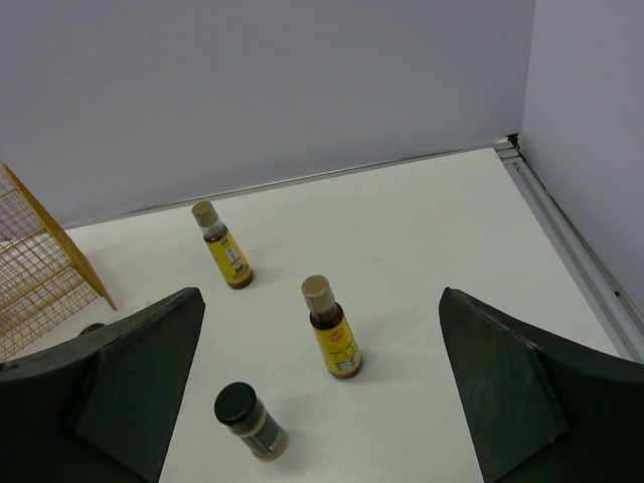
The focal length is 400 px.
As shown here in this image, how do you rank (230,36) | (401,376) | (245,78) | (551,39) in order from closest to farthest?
(401,376)
(551,39)
(230,36)
(245,78)

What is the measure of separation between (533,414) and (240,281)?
0.550 m

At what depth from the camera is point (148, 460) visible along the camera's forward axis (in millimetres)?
104

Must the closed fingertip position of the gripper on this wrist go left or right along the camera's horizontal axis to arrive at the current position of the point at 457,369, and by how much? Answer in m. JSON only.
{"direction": "right", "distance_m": 0.045}

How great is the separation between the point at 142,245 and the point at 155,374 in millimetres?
723

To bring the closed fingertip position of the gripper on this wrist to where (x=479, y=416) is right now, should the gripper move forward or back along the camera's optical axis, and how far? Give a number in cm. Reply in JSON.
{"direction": "back", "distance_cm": 3.9}

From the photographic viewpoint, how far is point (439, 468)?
375 millimetres

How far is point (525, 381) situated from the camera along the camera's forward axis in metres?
0.084

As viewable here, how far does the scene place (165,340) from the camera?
11.5 centimetres

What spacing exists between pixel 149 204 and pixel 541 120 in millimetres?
792

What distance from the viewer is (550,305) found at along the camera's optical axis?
0.470m

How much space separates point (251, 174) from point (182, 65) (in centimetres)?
24.1

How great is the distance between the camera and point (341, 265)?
60.1cm

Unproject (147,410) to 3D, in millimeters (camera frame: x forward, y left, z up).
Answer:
(104, 45, -45)

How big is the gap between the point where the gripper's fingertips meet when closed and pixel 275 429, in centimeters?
31.7

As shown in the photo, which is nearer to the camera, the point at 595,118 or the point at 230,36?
the point at 595,118

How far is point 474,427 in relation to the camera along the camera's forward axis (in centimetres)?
11.3

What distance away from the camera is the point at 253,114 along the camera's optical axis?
73.1cm

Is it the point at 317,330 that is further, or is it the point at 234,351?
the point at 234,351

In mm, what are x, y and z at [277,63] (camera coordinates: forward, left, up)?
(668, 70, 298)

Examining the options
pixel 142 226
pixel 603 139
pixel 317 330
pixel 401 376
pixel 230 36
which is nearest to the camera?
pixel 317 330

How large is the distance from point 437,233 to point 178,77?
0.511 meters

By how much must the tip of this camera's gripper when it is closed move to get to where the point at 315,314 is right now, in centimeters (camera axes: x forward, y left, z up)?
(24.5, 0.3, -5.3)

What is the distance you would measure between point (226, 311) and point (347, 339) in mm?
236

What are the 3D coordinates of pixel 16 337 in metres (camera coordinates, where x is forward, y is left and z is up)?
(0.656, 0.505, -0.164)

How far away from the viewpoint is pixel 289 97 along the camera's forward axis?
708 mm

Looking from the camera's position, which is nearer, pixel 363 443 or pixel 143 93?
pixel 363 443
